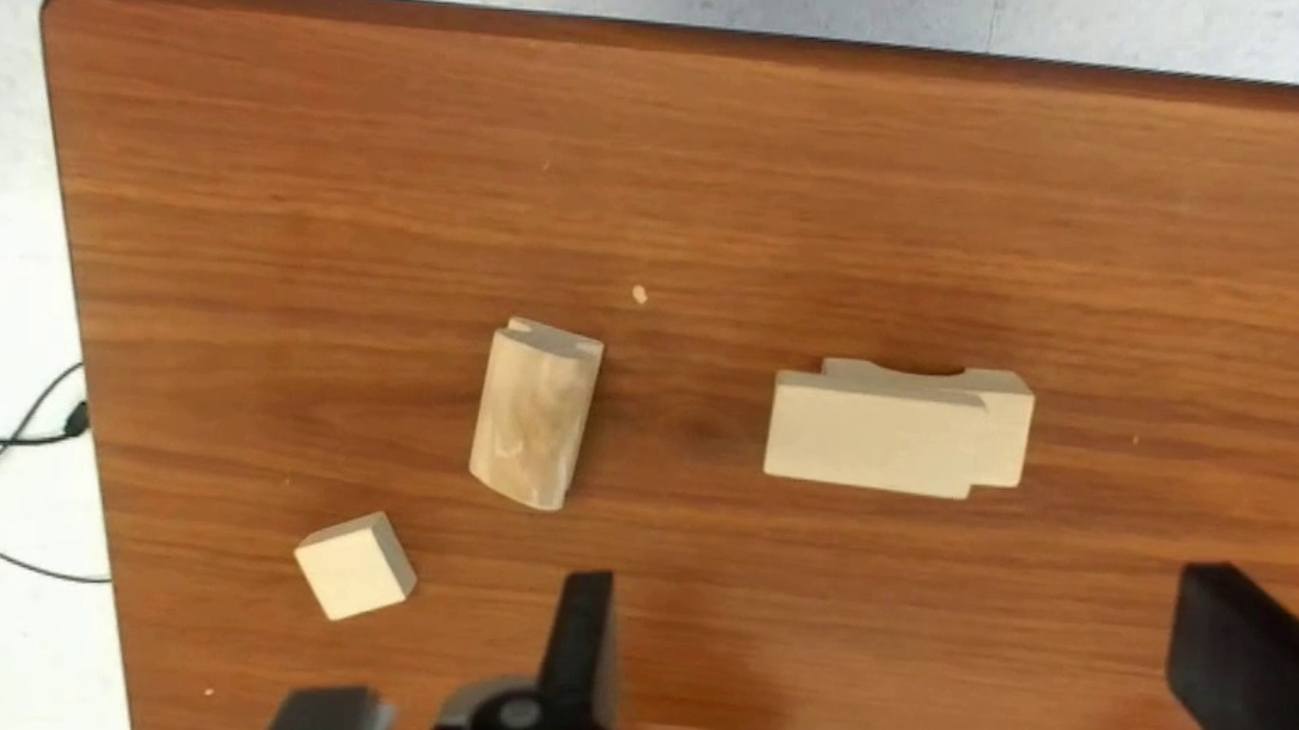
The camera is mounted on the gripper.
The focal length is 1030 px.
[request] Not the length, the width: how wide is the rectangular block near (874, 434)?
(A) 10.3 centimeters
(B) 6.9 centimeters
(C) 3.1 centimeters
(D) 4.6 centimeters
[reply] C
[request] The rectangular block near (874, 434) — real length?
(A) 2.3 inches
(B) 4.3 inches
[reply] A
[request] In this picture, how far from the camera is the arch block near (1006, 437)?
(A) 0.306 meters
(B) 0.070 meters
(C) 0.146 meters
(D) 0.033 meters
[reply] A
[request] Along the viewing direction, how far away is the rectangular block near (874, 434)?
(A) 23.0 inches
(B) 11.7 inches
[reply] B
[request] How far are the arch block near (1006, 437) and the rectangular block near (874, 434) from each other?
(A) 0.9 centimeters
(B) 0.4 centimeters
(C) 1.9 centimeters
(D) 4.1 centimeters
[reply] D
